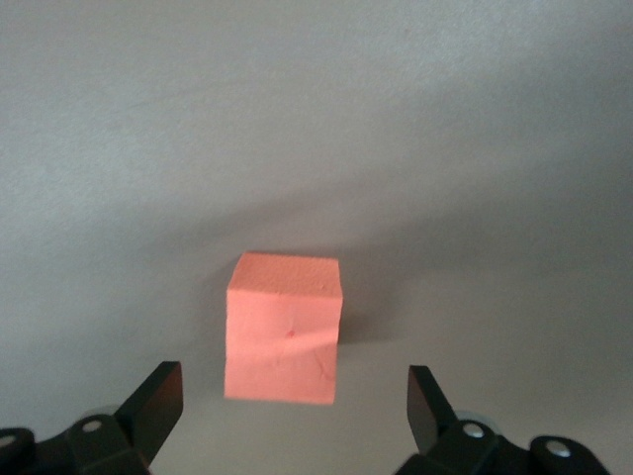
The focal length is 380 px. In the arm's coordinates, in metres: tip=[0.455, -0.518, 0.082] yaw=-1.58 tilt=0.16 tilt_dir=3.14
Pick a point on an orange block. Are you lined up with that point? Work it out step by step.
Orange block: pixel (284, 328)
Where the gripper would land: (298, 350)
Offset right in the picture ≈ -0.007 m
Offset up in the picture ≈ 0.013 m
Picture right, in the arm's axes = (cos(yaw), sin(yaw)) = (cos(-1.58), sin(-1.58)) = (-0.009, -1.000)
Picture up, in the arm's axes = (-sin(yaw), cos(yaw)) = (1.000, -0.009)
Move = offset right * picture right + offset up * picture up = -0.007 * (-0.009, -1.000) + 0.013 * (1.000, -0.009) = (0.013, 0.007) m
Goal = tip + move = (0.455, -0.518) + (0.013, 0.007) = (0.468, -0.511) m
Length of the move = sqrt(0.013^2 + 0.007^2) = 0.015 m
Lined up (within 0.02 m)? 0.015 < 0.02, so yes
